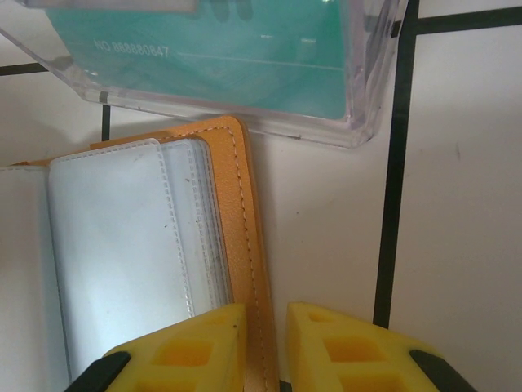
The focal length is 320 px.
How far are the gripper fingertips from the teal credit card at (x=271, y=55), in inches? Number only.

2.7

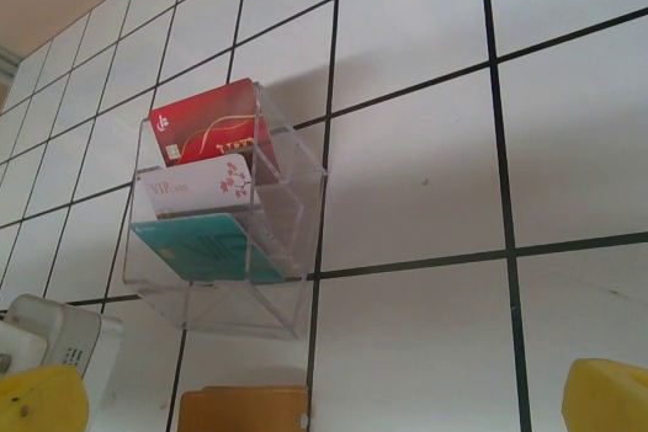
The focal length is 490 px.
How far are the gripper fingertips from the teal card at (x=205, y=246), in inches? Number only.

7.2

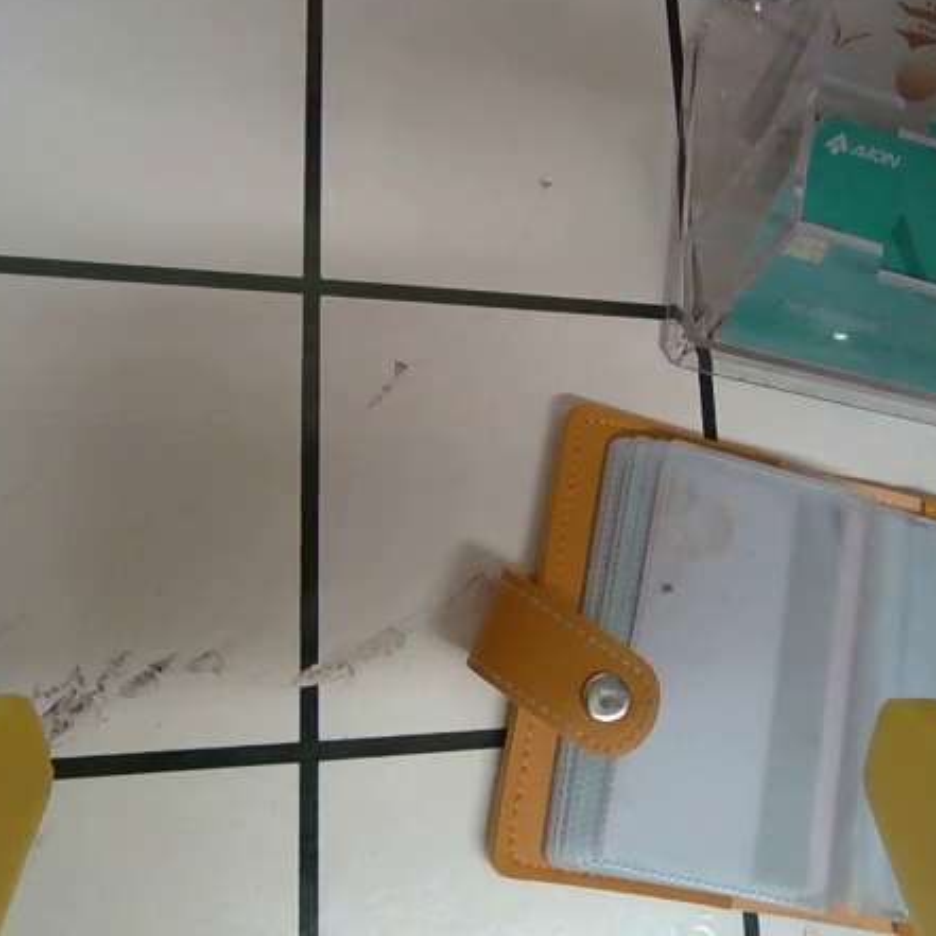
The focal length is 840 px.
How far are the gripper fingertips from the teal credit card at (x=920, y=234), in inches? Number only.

6.7

